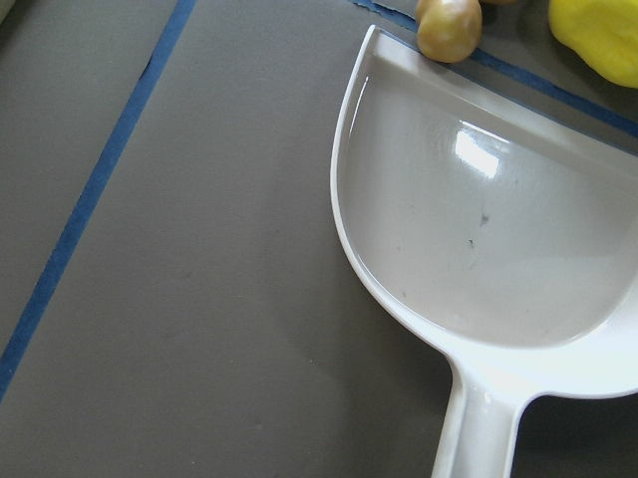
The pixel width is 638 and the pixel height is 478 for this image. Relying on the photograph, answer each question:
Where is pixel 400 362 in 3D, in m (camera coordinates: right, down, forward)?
(0.047, 0.070, 0.268)

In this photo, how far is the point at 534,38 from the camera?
30.2 cm

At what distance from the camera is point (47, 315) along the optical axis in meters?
0.248

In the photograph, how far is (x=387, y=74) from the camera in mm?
283

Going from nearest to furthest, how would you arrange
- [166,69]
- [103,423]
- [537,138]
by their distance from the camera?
1. [103,423]
2. [166,69]
3. [537,138]

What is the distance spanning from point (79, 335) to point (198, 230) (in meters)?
0.084

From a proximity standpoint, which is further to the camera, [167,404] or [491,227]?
[491,227]

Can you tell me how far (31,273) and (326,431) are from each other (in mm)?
183

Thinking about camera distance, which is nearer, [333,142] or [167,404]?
[167,404]

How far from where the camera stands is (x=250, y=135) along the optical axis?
27.3 cm

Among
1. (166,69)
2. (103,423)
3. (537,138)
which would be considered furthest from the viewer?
(537,138)

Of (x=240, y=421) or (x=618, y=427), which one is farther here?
(x=618, y=427)

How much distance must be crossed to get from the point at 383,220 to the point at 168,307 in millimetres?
132

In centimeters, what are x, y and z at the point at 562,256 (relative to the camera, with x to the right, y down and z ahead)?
(15.0, 0.9, 28.6)

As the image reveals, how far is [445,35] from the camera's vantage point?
0.269 metres

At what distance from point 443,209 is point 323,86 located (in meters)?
0.104

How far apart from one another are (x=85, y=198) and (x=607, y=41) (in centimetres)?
31.7

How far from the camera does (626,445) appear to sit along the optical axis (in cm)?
28.0

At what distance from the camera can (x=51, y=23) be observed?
0.267 meters

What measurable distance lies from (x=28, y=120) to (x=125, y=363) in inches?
5.76

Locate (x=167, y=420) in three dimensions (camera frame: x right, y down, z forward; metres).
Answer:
(-0.082, 0.097, 0.250)

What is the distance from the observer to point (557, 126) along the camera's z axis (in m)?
0.295

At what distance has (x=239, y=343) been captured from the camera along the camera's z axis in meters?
0.259
